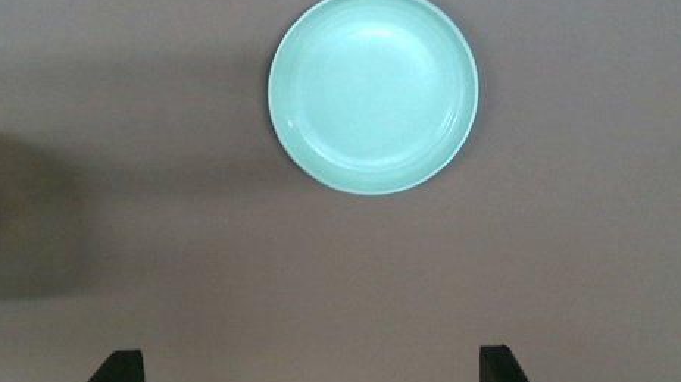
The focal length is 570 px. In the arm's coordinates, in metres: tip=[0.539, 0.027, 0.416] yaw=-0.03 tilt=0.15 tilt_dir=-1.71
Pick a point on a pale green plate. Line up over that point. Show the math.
Pale green plate: at (374, 91)
Where the gripper would land: (351, 85)
Offset right in the picture ≈ 0.021 m
Offset up in the picture ≈ -0.007 m
Picture right, in the arm's axes = (cos(yaw), sin(yaw)) = (cos(-0.03), sin(-0.03)) = (1.000, -0.030)
Picture up, in the arm's axes = (-sin(yaw), cos(yaw)) = (0.030, 1.000)
Move = offset right * picture right + offset up * picture up = 0.021 * (1.000, -0.030) + (-0.007) * (0.030, 1.000) = (0.021, -0.008) m
Target = tip + move = (0.539, 0.027) + (0.021, -0.008) = (0.560, 0.019) m
Distance to move = sqrt(0.021^2 + (-0.008)^2) = 0.022 m
Lined up before moving (within 0.02 m)? 0.022 >= 0.02, so no
